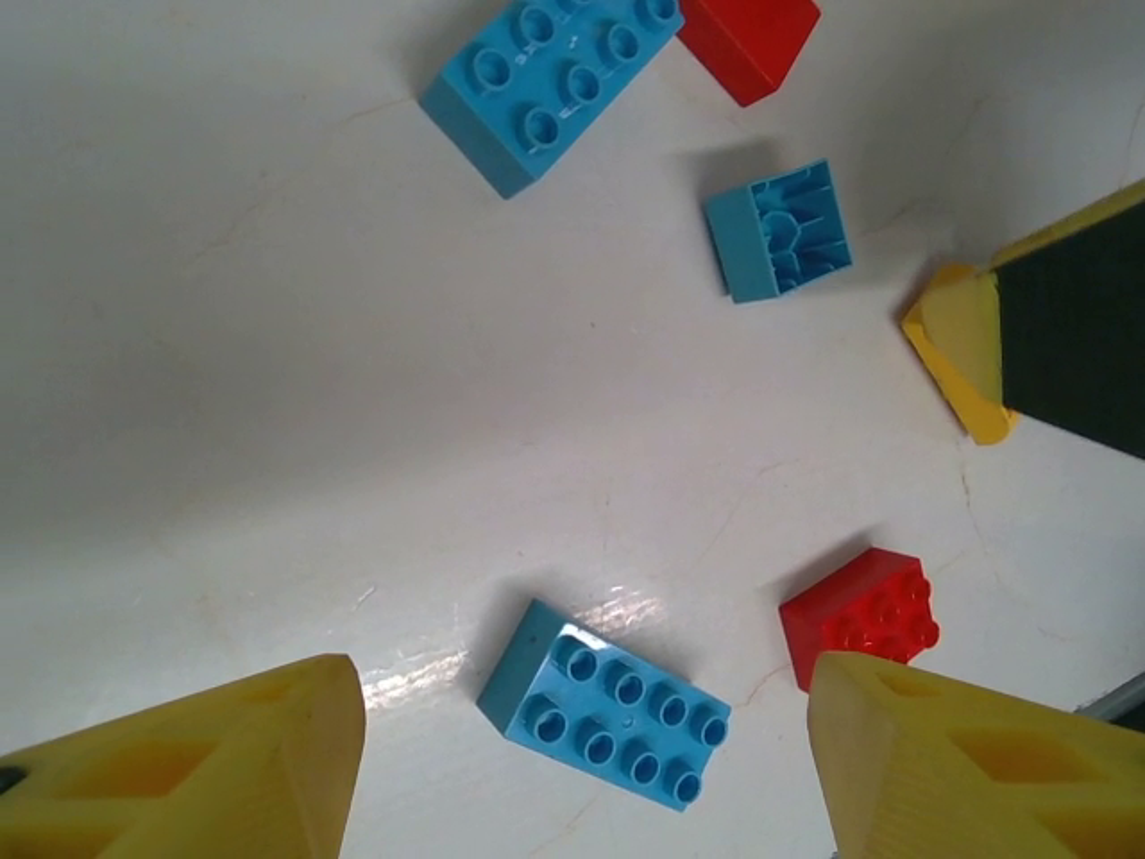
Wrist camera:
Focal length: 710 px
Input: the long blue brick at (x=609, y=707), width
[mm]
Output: 31
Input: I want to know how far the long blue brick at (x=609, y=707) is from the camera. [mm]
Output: 180
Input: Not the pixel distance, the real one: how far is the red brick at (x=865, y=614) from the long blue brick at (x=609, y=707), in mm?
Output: 94
